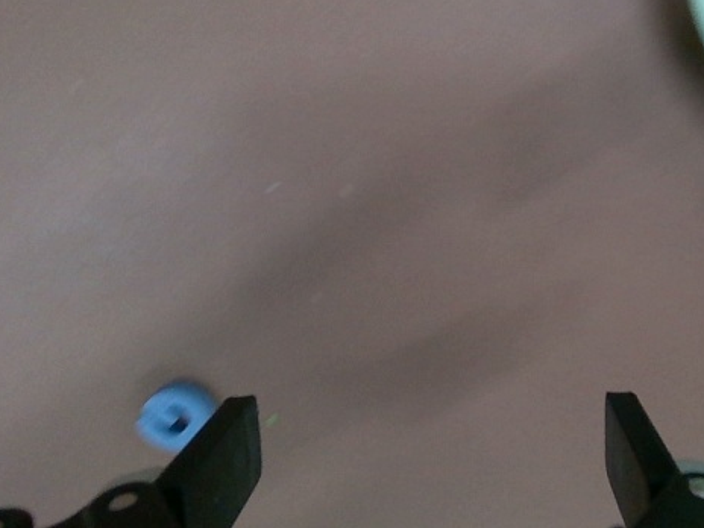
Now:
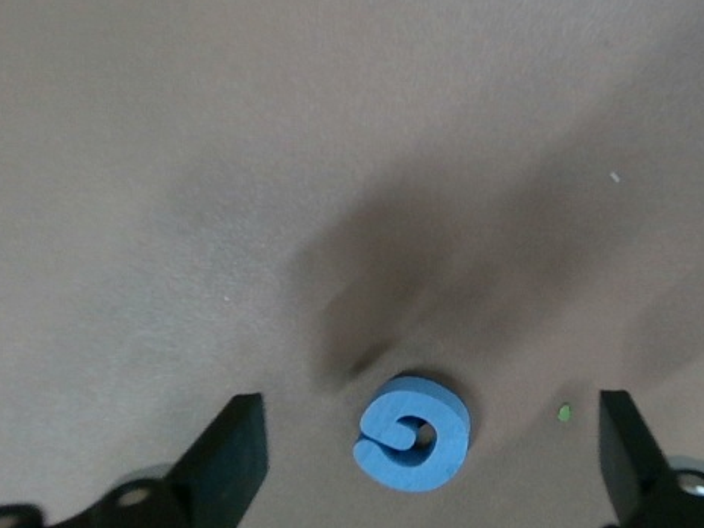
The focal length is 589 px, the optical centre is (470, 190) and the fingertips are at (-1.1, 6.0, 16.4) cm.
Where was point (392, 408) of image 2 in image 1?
[164, 401]
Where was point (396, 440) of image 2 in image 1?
[165, 420]
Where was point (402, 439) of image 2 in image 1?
[169, 419]
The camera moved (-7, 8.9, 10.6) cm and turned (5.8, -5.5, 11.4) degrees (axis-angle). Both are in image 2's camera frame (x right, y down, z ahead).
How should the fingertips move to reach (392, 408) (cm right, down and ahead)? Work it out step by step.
Match in image 1: (164, 401)
Lens distortion: small
Corrected for the turn = (164, 401) rotated by (-5.8, 5.5, -11.4) degrees = (273, 513)
Disparity in x = 273 - 392 = -119 px
Pixels from centre = 273 - 470 = -197 px
Depth = (focal length * move right - pixels from centre * move ahead) / disparity = (589 * (-7) - (-197) * 10.6) / (-119) = (-4123 - (-2088.2)) / (-119) = -2034.8 / (-119) = 17.1 cm
Right of the camera = (x - centre x) * depth / focal length = (392 - 470) * 17.1 / 589 = -2.3 cm
Down from the camera = (y - centre y) * depth / focal length = (408 - 190) * 17.1 / 589 = 6.3 cm
Offset = (right, down, depth) - fingertips = (-2.3, 6.3, 17.1) - (-1.1, 6.0, 16.4) = (-1.2, 0.3, 0.7) cm
Between the fingers? maybe
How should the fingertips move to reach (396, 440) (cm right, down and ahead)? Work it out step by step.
Match in image 1: (165, 420)
Lens distortion: small
Corrected for the turn = (165, 420) rotated by (-5.8, 5.5, -11.4) degrees = (277, 532)
Disparity in x = 277 - 396 = -119 px
Pixels from centre = 277 - 470 = -193 px
Depth = (focal length * move right - pixels from centre * move ahead) / disparity = (589 * (-7) - (-193) * 10.6) / (-119) = (-4123 - (-2045.8)) / (-119) = -2077.2 / (-119) = 17.5 cm
Right of the camera = (x - centre x) * depth / focal length = (396 - 470) * 17.5 / 589 = -2.2 cm
Down from the camera = (y - centre y) * depth / focal length = (440 - 190) * 17.5 / 589 = 7.4 cm
Offset = (right, down, depth) - fingertips = (-2.2, 7.4, 17.5) - (-1.1, 6.0, 16.4) = (-1.1, 1.4, 1.1) cm
Between the fingers? maybe
